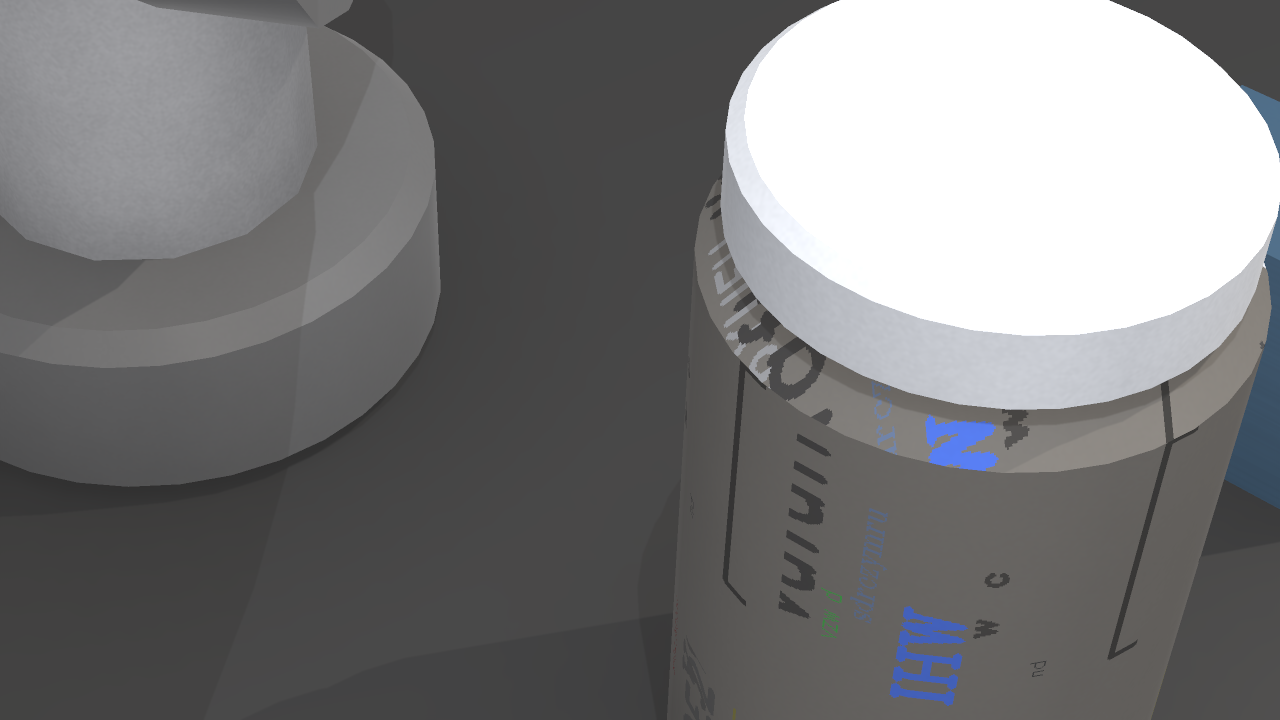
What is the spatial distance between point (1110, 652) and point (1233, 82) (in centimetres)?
6.9

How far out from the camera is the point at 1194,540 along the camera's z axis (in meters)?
0.28

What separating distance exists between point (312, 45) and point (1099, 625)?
19.3cm

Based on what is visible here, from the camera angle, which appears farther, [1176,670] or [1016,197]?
[1176,670]

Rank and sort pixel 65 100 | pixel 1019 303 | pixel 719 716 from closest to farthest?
pixel 1019 303 → pixel 719 716 → pixel 65 100

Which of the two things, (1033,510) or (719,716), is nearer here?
(1033,510)

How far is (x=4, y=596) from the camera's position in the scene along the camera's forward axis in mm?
361

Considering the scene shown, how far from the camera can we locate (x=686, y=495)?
29.4cm

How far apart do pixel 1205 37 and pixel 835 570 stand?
0.24m

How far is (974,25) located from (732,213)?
0.04 metres

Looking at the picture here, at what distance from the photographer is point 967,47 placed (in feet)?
0.88

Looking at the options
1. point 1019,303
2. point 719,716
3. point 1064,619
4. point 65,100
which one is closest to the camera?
point 1019,303

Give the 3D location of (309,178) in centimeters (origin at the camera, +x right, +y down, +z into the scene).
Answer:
(-5.4, -3.0, 38.0)

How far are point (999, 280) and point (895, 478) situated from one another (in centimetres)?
2.6

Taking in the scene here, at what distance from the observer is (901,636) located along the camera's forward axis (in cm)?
27.1

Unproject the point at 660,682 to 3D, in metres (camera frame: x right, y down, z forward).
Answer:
(0.003, 0.049, 0.352)

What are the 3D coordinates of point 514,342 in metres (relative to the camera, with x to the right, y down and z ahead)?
(-0.022, -0.003, 0.404)

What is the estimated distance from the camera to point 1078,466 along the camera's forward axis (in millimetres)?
250

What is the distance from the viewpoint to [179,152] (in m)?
0.35

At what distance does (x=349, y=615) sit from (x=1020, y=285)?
154 mm

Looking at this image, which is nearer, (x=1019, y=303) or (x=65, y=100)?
(x=1019, y=303)

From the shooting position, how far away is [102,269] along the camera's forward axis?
0.36 m

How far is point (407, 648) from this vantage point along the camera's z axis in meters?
0.35
